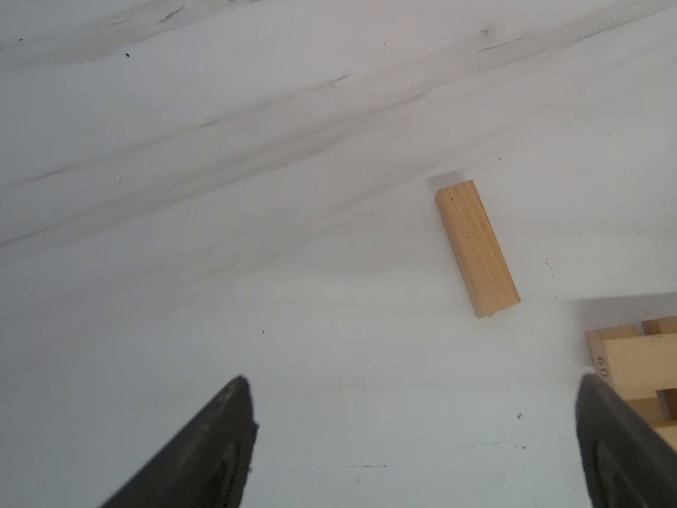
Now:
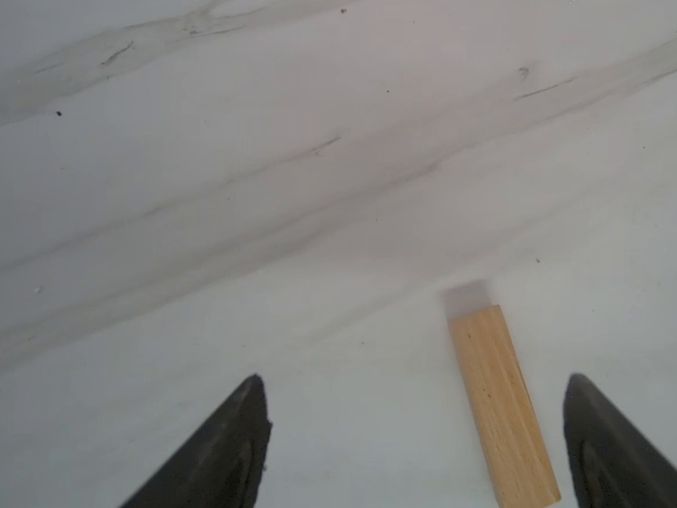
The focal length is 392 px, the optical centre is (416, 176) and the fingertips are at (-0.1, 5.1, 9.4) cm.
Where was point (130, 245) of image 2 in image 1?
[189, 147]
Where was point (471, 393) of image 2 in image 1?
[454, 235]
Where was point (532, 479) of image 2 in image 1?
[500, 289]
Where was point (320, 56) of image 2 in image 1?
[331, 19]
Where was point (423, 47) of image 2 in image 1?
[409, 14]
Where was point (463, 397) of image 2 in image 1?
[448, 247]
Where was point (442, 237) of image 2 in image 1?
[428, 142]
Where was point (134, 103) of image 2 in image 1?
[187, 49]
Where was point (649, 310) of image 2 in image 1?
[580, 191]
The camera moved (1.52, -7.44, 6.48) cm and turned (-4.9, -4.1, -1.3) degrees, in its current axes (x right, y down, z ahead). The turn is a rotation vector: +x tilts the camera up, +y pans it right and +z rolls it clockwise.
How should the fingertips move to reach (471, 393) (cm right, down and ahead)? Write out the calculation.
In image 1: (454, 235)
Lens distortion: small
Without the rotation = (454, 235) rotated by (4.9, 4.1, 1.3) degrees = (481, 203)
Disparity in y = 203 - 393 = -190 px
Pixels from centre = 203 - 176 = 27 px
Depth = (focal length * move down - pixels from centre * move ahead) / disparity = (392 * (-7.44) - 27 * 6.48) / (-190) = (-2916.48 - 174.96) / (-190) = -3091.44 / (-190) = 16.3 cm
Right of the camera ~ 2.3 cm
Down from the camera ~ 8.5 cm
Offset = (right, down, depth) - fingertips = (2.3, 8.5, 16.3) - (-0.1, 5.1, 9.4) = (2.4, 3.4, 6.9) cm
Between the fingers? no
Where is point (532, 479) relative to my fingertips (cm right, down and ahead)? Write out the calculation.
In image 1: (500, 289)
Lens distortion: small
Without the rotation = (500, 289) rotated by (4.9, 4.1, 1.3) degrees = (526, 257)
Disparity in y = 257 - 479 = -222 px
Pixels from centre = 257 - 176 = 81 px
Depth = (focal length * move down - pixels from centre * move ahead) / disparity = (392 * (-7.44) - 81 * 6.48) / (-222) = (-2916.48 - 524.88) / (-222) = -3441.36 / (-222) = 15.5 cm
Right of the camera ~ 4.6 cm
Down from the camera ~ 11.3 cm
Offset = (right, down, depth) - fingertips = (4.6, 11.3, 15.5) - (-0.1, 5.1, 9.4) = (4.7, 6.2, 6.1) cm
Between the fingers? no
